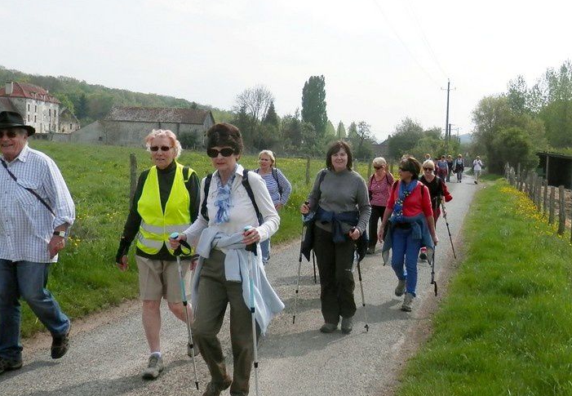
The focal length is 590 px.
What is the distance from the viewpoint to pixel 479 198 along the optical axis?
27257mm

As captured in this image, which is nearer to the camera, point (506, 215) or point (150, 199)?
point (150, 199)

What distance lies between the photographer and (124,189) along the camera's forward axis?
18.1 metres

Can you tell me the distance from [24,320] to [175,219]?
2320mm

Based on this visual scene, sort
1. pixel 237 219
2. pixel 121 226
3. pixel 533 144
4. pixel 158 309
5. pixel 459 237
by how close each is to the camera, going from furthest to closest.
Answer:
pixel 533 144
pixel 459 237
pixel 121 226
pixel 158 309
pixel 237 219

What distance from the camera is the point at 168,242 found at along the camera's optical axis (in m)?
4.82

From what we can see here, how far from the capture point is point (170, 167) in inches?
201

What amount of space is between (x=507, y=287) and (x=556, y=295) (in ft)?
2.06

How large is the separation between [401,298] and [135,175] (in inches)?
192

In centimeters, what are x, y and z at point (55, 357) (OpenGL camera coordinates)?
(-205, -141, -523)

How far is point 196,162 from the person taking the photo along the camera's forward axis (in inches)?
1289

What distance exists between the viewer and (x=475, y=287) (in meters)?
8.30

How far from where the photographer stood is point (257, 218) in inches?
176

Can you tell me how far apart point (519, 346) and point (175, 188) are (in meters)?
3.46

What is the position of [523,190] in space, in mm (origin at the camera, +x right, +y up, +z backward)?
(11939, 369, -30184)

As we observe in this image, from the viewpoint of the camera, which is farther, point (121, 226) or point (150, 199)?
point (121, 226)

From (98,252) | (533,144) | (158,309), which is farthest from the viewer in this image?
(533,144)

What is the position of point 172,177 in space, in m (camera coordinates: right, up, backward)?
(-0.97, 0.17, -5.08)

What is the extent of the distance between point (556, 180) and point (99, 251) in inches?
1770

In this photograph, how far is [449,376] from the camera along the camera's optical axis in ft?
16.1

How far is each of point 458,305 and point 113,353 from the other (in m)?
4.06

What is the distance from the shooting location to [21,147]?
16.5 ft

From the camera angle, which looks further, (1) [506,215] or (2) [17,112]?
(1) [506,215]
